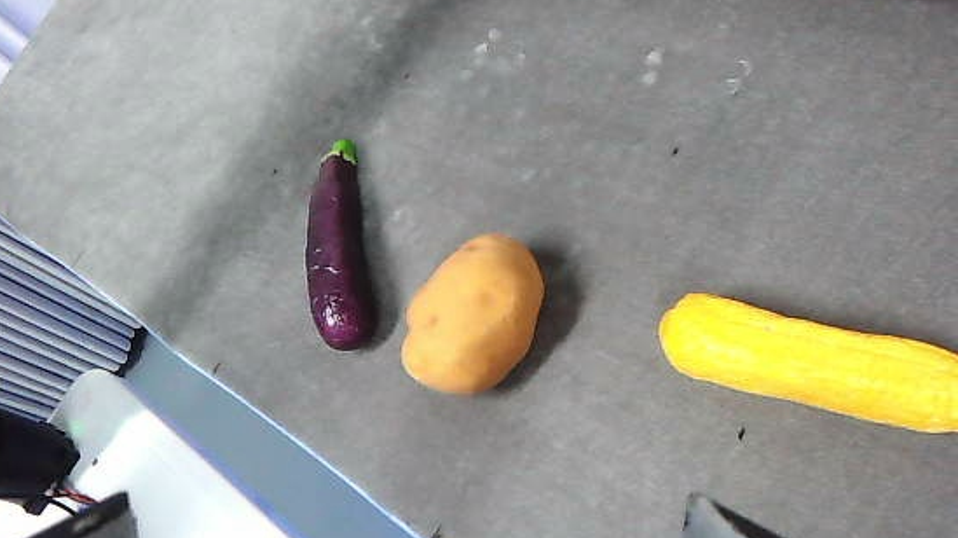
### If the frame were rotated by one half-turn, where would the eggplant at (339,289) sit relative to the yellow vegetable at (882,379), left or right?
right

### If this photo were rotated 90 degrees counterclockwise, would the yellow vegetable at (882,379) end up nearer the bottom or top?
top

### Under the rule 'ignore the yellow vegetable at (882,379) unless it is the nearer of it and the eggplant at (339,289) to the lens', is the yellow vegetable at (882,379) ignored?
no

